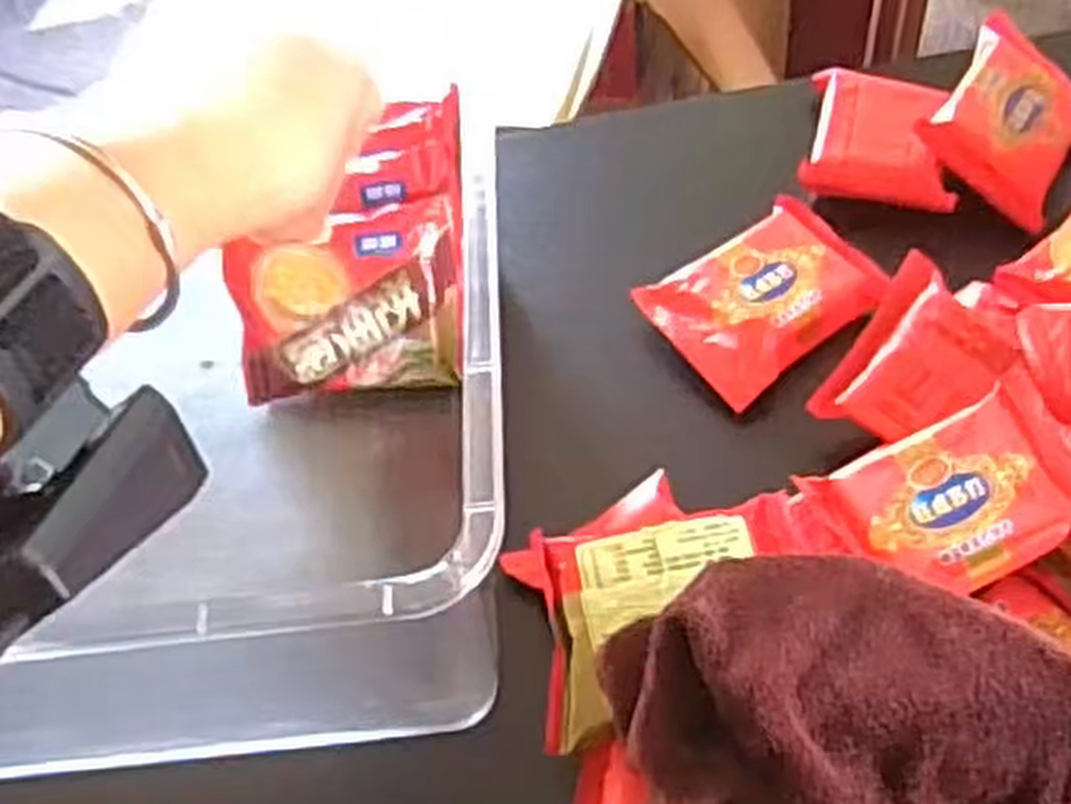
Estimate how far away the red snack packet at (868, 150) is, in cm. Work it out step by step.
Edges: (798, 175), (944, 175)
Real span ≈ 6.9 cm
Span in pixels = 944 - 798 = 146 px
Focal length ≈ 1120 px
Depth = focal length · real span / span in pixels = 1120 · 6.9 / 146 = 52.9 cm
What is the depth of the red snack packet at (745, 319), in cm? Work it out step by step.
Edges: (679, 356), (836, 234)
Real span ≈ 8.6 cm
Span in pixels = √((836 - 679)² + (356 - 234)²) = 199 px
Depth = focal length · real span / span in pixels = 1120 · 8.6 / 199 = 48.4 cm
